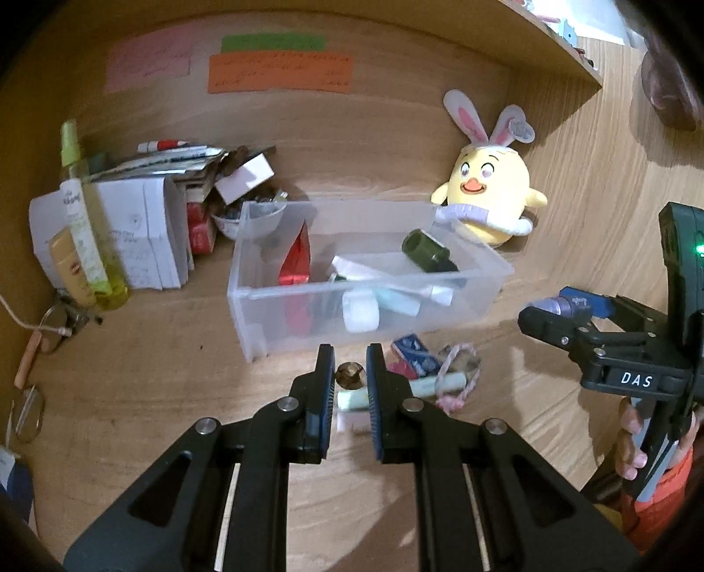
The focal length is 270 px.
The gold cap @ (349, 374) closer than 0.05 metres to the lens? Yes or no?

no

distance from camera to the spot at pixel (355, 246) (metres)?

0.358 metres

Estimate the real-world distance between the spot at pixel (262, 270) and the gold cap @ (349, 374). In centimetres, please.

22.7 centimetres

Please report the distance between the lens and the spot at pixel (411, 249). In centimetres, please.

34.4 centimetres

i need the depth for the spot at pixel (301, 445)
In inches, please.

2.4 inches

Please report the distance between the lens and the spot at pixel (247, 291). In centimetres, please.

16.7 centimetres

